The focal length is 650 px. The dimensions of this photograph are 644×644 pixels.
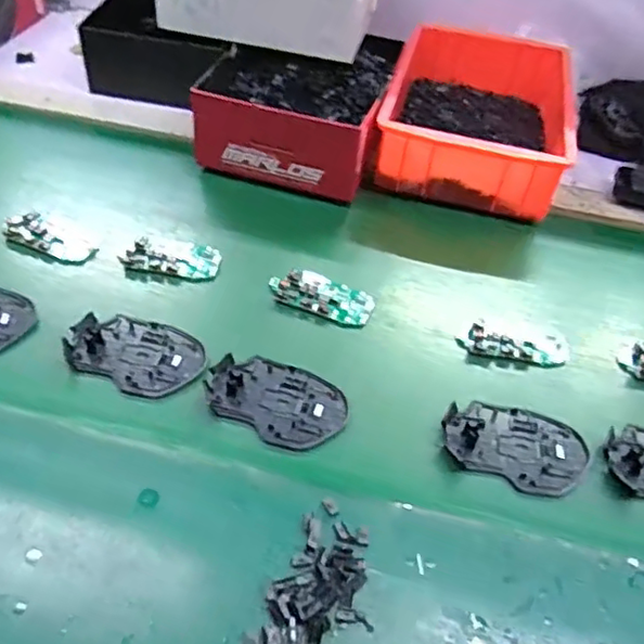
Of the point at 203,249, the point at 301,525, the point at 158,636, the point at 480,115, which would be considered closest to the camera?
the point at 158,636

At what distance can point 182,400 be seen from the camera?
0.53 m

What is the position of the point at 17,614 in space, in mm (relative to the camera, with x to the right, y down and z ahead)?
(-192, 185, 410)

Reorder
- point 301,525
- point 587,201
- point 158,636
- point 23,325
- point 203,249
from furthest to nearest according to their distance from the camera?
1. point 587,201
2. point 203,249
3. point 23,325
4. point 301,525
5. point 158,636

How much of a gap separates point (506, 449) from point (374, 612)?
171 mm

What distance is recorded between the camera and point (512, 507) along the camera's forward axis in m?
0.48

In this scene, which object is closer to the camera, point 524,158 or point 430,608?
point 430,608

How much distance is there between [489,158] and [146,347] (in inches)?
15.46

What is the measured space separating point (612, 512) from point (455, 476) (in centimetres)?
11.9

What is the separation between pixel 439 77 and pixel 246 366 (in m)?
0.56

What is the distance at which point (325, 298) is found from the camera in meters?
0.61

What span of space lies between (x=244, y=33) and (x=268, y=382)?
1.420ft

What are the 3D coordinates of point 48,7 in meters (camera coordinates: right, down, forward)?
(-0.413, -0.475, 0.979)

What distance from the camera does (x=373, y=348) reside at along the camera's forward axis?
58.0cm

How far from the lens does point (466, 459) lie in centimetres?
50.6

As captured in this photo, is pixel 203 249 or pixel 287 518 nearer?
pixel 287 518

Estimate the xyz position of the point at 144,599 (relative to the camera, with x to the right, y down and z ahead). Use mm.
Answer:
(-115, 179, 420)

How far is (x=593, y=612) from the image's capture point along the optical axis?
43.3 centimetres

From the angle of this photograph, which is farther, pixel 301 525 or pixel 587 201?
pixel 587 201

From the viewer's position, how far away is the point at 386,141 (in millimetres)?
689

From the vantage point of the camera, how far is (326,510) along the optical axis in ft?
1.53

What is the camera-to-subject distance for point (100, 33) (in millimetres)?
785

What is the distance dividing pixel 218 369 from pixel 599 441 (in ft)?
1.04
